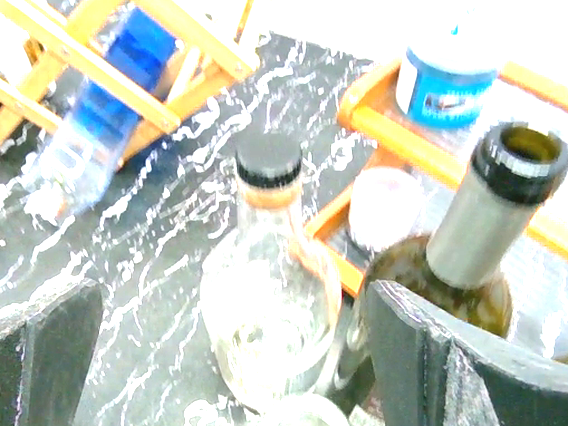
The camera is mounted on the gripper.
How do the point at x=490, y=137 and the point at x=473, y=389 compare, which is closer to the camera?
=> The point at x=473, y=389, by the look of it.
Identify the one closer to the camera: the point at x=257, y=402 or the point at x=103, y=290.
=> Pretty sure it's the point at x=257, y=402.
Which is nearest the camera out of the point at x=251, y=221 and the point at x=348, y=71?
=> That's the point at x=251, y=221.
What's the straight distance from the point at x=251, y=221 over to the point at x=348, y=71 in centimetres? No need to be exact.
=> Roughly 47 cm.
